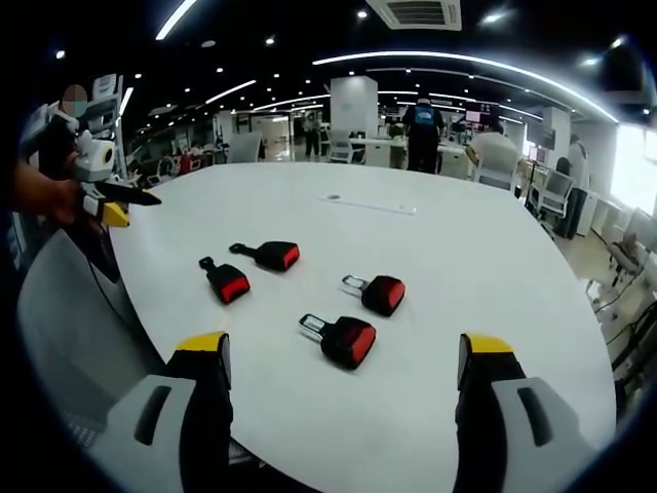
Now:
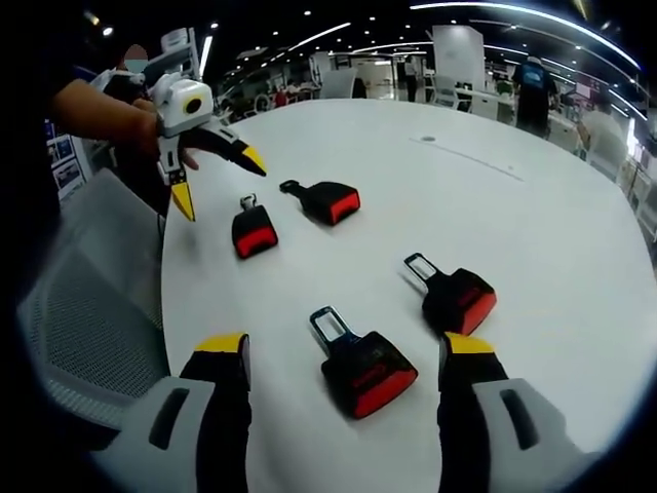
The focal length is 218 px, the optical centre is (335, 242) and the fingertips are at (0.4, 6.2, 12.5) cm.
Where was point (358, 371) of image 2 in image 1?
[343, 335]
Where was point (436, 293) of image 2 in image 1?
[368, 290]
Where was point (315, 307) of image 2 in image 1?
[299, 317]
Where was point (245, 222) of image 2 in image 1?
[221, 276]
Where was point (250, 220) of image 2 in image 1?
[224, 274]
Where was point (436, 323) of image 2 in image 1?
[373, 307]
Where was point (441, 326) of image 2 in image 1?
[378, 308]
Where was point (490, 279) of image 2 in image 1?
[398, 280]
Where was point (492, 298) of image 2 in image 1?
[401, 285]
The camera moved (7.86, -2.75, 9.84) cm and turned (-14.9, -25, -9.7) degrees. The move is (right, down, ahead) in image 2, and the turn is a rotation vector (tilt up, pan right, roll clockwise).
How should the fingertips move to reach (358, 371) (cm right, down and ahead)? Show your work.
Match in image 1: (343, 335)
Lens distortion: too large to triangulate
Estimated depth ~ 11.3 cm
Right of the camera ~ 1.4 cm
Down from the camera ~ 7.8 cm
Offset = (right, down, depth) - fingertips = (1.4, 7.8, 11.3) - (0.4, 6.2, 12.5) = (1.0, 1.6, -1.2) cm
Between the fingers? maybe
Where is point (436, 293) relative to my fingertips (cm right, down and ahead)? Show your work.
Match in image 1: (368, 290)
Lens distortion: small
Without the rotation = (368, 290) rotated by (14.9, 25, 9.7) degrees = (472, 250)
Shift in y = 250 - 293 = -43 px
Pixels from centre = 250 - 242 = 8 px
Depth = (focal length * move down - pixels from centre * move ahead) / shift = (218 * (-2.75) - 8 * 9.84) / (-43) = (-599.5 - 78.72) / (-43) = -678.22 / (-43) = 15.8 cm
Right of the camera ~ 8.2 cm
Down from the camera ~ 4.1 cm
Offset = (right, down, depth) - fingertips = (8.2, 4.1, 15.8) - (0.4, 6.2, 12.5) = (7.8, -2.1, 3.3) cm
Between the fingers? no
